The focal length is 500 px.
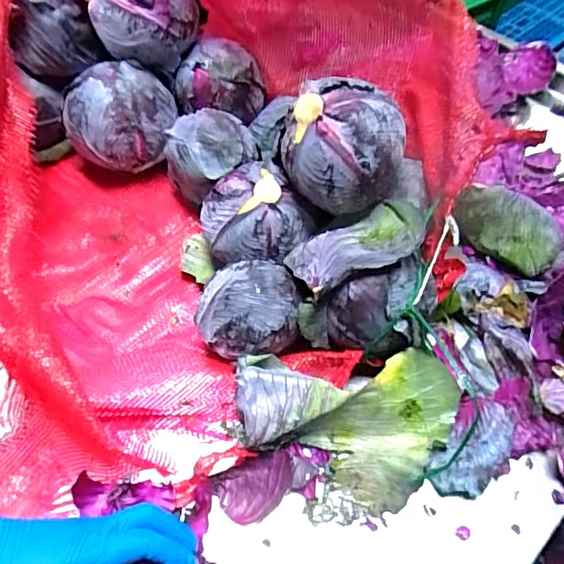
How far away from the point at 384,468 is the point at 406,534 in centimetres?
6.8

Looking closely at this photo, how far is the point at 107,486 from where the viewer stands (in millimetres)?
483

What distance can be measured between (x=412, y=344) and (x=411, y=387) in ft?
0.148

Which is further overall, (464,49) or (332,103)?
(464,49)

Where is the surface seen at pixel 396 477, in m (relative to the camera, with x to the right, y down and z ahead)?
(0.111, 0.188, 0.485)

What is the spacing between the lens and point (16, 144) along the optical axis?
1.913 feet

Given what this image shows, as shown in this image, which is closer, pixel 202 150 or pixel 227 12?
pixel 202 150

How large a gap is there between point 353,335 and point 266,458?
0.509 feet

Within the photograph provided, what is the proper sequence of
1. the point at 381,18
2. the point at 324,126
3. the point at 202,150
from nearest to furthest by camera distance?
the point at 324,126 → the point at 202,150 → the point at 381,18

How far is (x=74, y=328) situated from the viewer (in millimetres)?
597

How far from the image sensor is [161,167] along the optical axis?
720mm

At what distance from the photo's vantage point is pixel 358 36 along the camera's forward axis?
0.743m

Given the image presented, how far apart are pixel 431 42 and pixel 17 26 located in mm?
592

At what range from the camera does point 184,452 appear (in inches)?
20.49

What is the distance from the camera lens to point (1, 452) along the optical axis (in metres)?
0.496

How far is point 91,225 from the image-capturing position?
68.3cm

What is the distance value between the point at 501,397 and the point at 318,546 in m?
0.249

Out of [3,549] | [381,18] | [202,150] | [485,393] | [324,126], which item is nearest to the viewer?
[3,549]

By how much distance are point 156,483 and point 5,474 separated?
0.498 feet

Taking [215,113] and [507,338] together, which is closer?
[507,338]

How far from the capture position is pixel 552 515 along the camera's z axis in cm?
49.9

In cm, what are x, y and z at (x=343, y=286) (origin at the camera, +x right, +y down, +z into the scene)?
(6.2, 0.4, 50.6)

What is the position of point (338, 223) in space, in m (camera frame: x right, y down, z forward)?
(0.064, -0.066, 0.564)
